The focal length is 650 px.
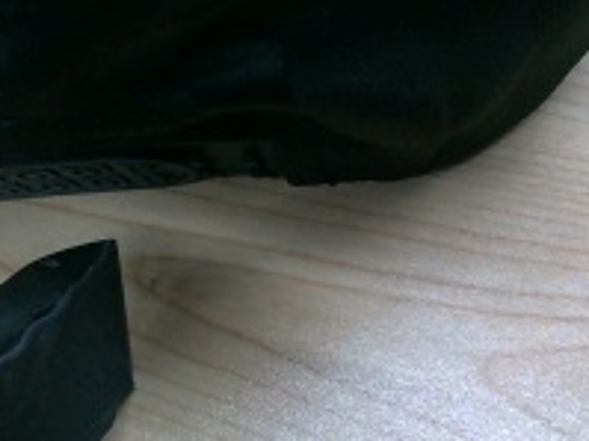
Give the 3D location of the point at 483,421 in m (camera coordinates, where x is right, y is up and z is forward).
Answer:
(0.031, -0.033, 0.101)

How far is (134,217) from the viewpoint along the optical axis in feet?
0.412

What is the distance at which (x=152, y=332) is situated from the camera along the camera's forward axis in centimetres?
11.5

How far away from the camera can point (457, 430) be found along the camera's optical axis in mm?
101

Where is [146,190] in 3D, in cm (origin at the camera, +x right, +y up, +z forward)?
(-2.8, 0.6, 12.6)

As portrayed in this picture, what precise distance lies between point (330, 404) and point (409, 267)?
0.028 metres

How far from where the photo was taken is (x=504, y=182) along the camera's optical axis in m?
0.120

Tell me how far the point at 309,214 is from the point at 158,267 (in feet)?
0.096

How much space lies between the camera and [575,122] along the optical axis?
12.4 cm

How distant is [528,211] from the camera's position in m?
0.117

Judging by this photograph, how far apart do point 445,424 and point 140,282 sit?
59mm

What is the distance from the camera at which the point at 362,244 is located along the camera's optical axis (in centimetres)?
11.8

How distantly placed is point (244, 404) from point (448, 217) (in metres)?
0.049

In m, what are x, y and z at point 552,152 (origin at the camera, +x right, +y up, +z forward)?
(0.050, 0.013, 0.122)

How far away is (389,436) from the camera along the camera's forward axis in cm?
10.2

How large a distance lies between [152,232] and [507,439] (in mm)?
73

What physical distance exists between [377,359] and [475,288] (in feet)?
0.071

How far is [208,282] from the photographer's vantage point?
11.8cm

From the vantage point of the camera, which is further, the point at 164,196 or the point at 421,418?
the point at 164,196
